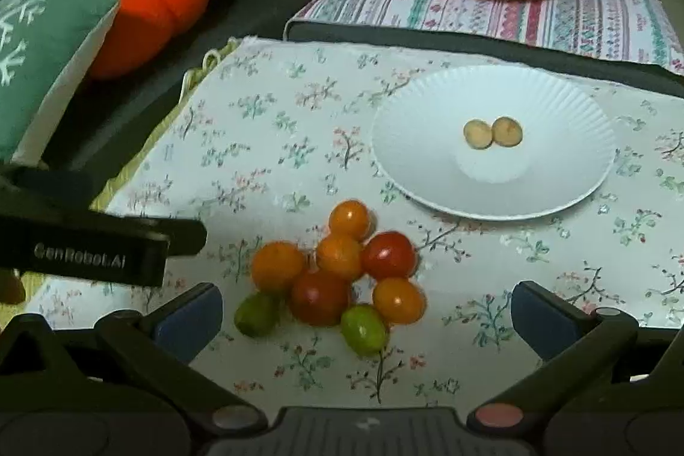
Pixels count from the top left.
> Edge to edge, how wide is the glossy red tomato at pixel (388, 254)? Report lengths in millimetres. Tell me briefly.
The width across the glossy red tomato at pixel (388, 254) works out to 37 mm.
> 75 mm wide hole, the smooth red tomato at pixel (317, 295) pass or not
Yes.
> Determine whether the smooth orange tomato at pixel (398, 300) is narrower than 20 mm.
No.
